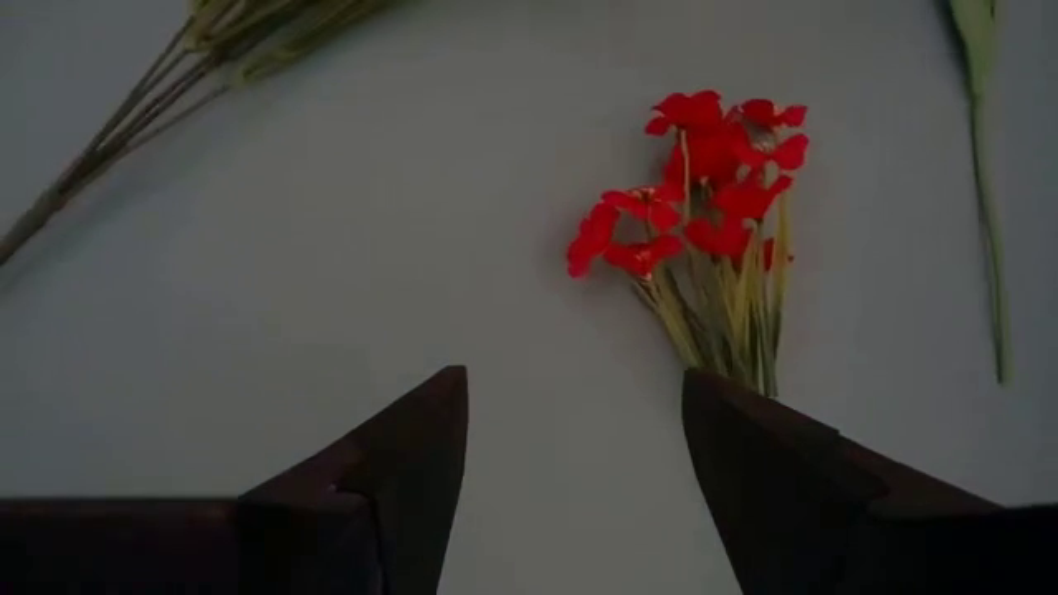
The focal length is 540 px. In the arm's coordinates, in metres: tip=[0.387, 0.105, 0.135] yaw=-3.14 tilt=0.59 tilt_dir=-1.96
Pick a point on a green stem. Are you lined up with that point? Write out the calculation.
Green stem: at (986, 207)
Where the gripper would land: (484, 401)
Offset right in the image: about 0.290 m
Offset up in the image: about 0.111 m
Image right, in the arm's axes = (cos(yaw), sin(yaw)) = (cos(-3.14), sin(-3.14)) = (-1.000, -0.002)
Image up, in the arm's axes = (-sin(yaw), cos(yaw)) = (0.002, -1.000)
Move = offset right * image right + offset up * image up = 0.290 * (-1.000, -0.002) + 0.111 * (0.002, -1.000) = (-0.290, -0.112) m
Goal = tip + move = (0.387, 0.105) + (-0.290, -0.112) = (0.097, -0.007) m
Length of the move = sqrt((-0.290)^2 + (-0.112)^2) = 0.311 m
Lined up (within 0.02 m)? 0.311 >= 0.02, so no
